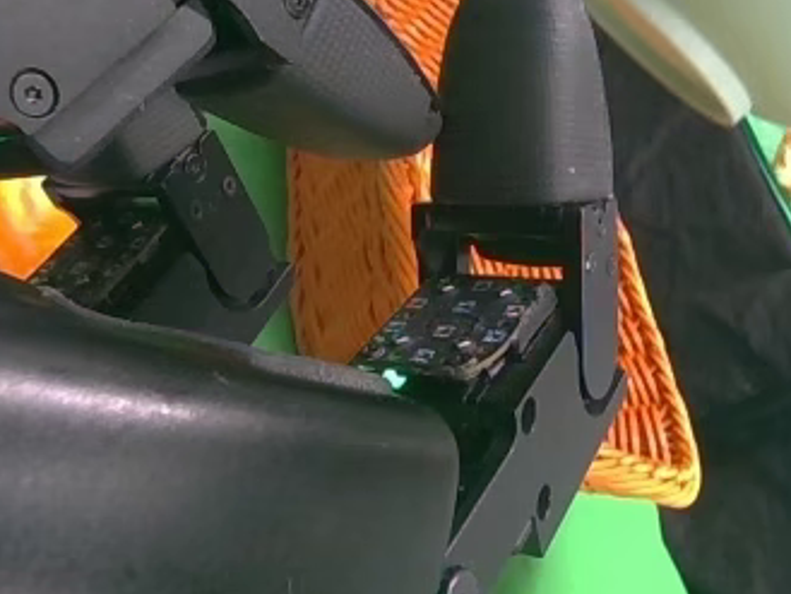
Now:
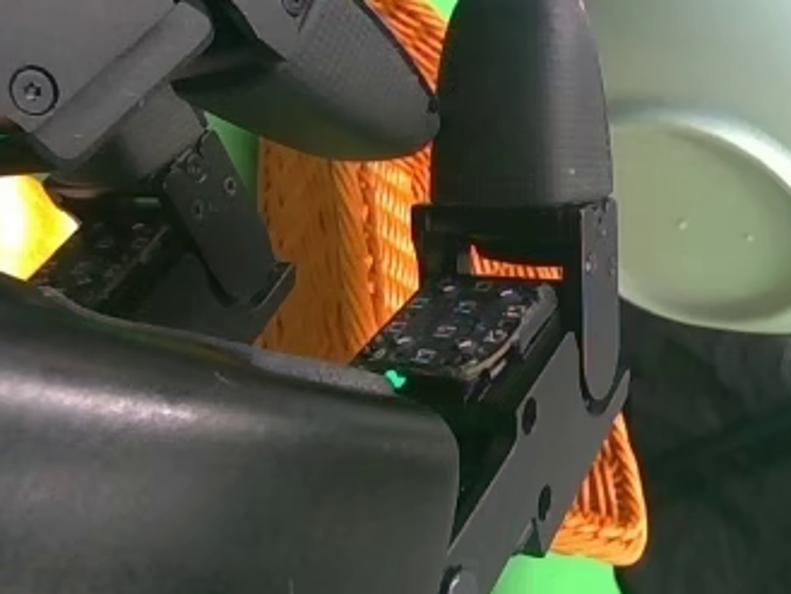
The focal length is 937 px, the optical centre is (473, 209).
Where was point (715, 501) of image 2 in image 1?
[752, 468]
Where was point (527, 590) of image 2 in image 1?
[576, 543]
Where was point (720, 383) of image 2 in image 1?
[751, 350]
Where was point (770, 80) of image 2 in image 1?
out of view
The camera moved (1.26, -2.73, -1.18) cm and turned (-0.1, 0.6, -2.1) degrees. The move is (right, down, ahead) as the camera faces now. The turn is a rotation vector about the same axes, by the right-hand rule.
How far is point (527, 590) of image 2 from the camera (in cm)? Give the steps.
Same point in image 1: (576, 543)
Lens distortion: small
With the camera's turn undone = (576, 543) rotated by (0.1, -0.6, 2.1) degrees = (554, 544)
Parallax in y = 544 − 590 = -46 px
Pixels from centre = 544 − 209 = 335 px
Depth = (focal length × move down − pixels from centre × move ahead) / parallax = (937 × (-2.73) − 335 × (-1.18)) / (-46) = (-2558.01 − (-395.3)) / (-46) = -2162.71 / (-46) = 47.0 cm
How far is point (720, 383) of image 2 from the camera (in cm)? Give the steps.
Same point in image 1: (751, 350)
Lens distortion: small
With the camera's turn undone = (751, 350) rotated by (0.1, -0.6, 2.1) degrees = (735, 358)
Parallax in y = 358 − 383 = -25 px
Pixels from centre = 358 − 209 = 149 px
Depth = (focal length × move down − pixels from centre × move ahead) / parallax = (937 × (-2.73) − 149 × (-1.18)) / (-25) = (-2558.01 − (-175.82)) / (-25) = -2382.19 / (-25) = 95.3 cm
